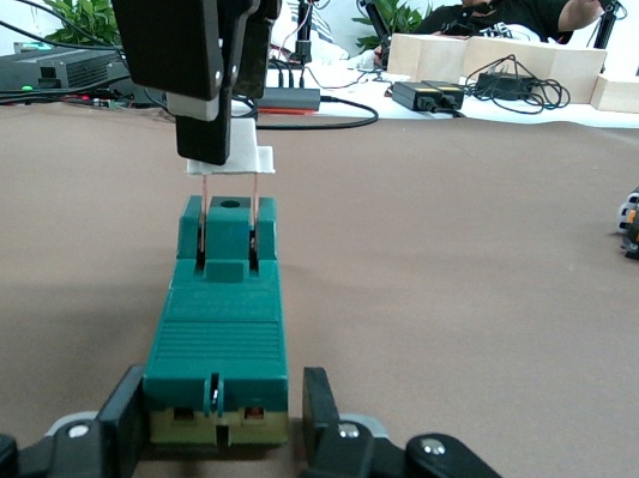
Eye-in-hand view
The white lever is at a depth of 19.7cm.
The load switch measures 4.2cm across.
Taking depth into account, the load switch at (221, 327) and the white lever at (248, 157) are 7.7cm apart.
